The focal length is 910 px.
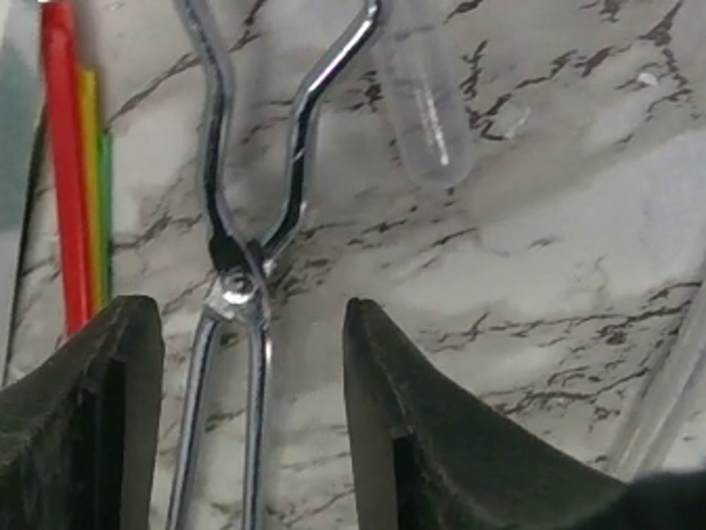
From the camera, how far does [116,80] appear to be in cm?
15.8

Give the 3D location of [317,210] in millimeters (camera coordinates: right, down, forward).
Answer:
(-7, -10, 165)

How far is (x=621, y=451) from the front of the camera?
18.0 centimetres

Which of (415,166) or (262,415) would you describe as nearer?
(415,166)

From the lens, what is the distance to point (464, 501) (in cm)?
6.8

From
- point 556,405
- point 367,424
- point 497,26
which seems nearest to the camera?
point 367,424

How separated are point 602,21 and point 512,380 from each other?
69 millimetres

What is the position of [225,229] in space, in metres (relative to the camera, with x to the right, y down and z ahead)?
(-0.024, -0.007, 0.165)

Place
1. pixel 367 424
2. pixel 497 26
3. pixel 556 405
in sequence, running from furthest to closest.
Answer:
pixel 556 405 → pixel 497 26 → pixel 367 424

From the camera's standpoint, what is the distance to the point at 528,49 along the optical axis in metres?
0.147

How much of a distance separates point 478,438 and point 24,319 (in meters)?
0.124

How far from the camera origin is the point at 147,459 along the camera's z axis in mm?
136

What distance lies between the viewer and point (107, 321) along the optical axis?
0.419ft

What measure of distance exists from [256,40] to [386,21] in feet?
0.073

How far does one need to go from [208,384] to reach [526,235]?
0.071m

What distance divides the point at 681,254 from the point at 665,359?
0.021 m

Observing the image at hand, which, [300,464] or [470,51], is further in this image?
[300,464]

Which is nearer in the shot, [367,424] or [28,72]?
[367,424]

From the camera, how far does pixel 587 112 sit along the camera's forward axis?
151 millimetres

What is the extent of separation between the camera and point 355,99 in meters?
0.154

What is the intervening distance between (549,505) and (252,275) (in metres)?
0.105

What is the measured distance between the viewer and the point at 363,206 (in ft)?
0.536

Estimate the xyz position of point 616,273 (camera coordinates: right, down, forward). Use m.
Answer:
(0.046, 0.001, 0.163)
